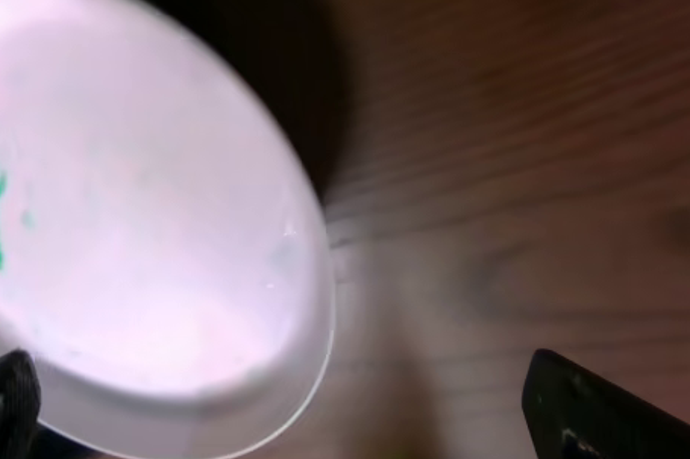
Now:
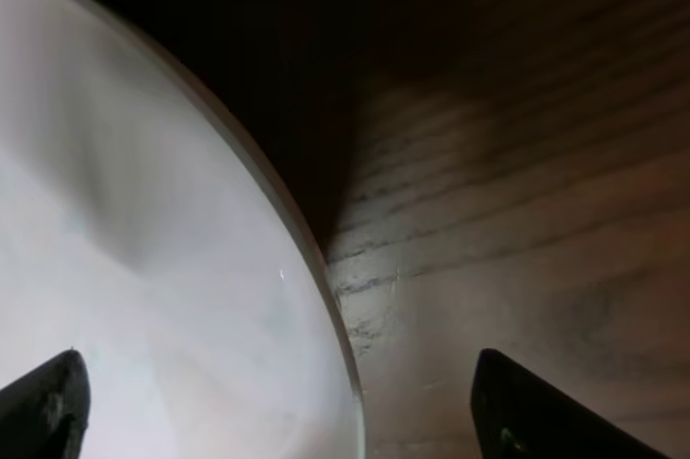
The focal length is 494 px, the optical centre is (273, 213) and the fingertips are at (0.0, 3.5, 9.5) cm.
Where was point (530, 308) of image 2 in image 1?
[447, 267]
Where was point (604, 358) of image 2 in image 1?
[492, 306]
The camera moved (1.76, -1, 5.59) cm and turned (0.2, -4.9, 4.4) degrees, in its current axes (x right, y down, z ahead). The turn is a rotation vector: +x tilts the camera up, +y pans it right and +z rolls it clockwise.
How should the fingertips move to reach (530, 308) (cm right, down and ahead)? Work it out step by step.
Same point in image 1: (447, 267)
Lens distortion: small
Without the rotation = (447, 267) rotated by (-0.2, 4.9, -4.4) degrees = (500, 255)
Shift in y = 255 − 308 = -53 px
Pixels from centre = 255 − 213 = 42 px
Depth = (focal length × move down − pixels from centre × move ahead) ÷ shift = (494 × (-1) − 42 × 5.59) ÷ (-53) = (-494 − 234.78) ÷ (-53) = -728.78 ÷ (-53) = 13.8 cm
Right of the camera = (x − centre x) × depth ÷ focal length = (530 − 273) × 13.8 ÷ 494 = 7.2 cm
Down from the camera = (y − centre y) × depth ÷ focal length = (308 − 213) × 13.8 ÷ 494 = 2.7 cm
Offset = (right, down, depth) − fingertips = (7.2, 2.7, 13.8) − (0.0, 3.5, 9.5) = (7.2, -0.8, 4.3) cm
Would the fingertips close on that exact spot? no
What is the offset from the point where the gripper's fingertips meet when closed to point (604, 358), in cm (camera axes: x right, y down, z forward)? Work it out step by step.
Same point in image 1: (492, 306)
Lens distortion: small
Without the rotation = (492, 306) rotated by (-0.2, 4.9, -4.4) degrees = (552, 292)
Shift in y = 292 − 358 = -66 px
Pixels from centre = 292 − 213 = 79 px
Depth = (focal length × move down − pixels from centre × move ahead) ÷ shift = (494 × (-1) − 79 × 5.59) ÷ (-66) = (-494 − 441.61) ÷ (-66) = -935.61 ÷ (-66) = 14.2 cm
Right of the camera = (x − centre x) × depth ÷ focal length = (604 − 273) × 14.2 ÷ 494 = 9.5 cm
Down from the camera = (y − centre y) × depth ÷ focal length = (358 − 213) × 14.2 ÷ 494 = 4.2 cm
Offset = (right, down, depth) − fingertips = (9.5, 4.2, 14.2) − (0.0, 3.5, 9.5) = (9.5, 0.7, 4.7) cm
Would the fingertips close on that exact spot? no
